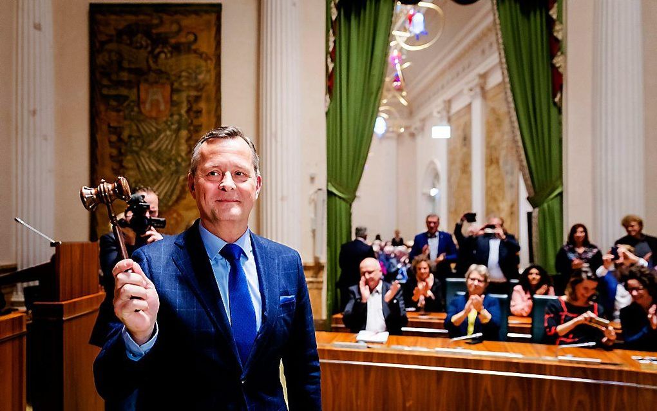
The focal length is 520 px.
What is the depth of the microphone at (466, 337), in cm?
380.1
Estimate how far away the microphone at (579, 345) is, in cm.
368.2
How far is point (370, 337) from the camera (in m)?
3.888
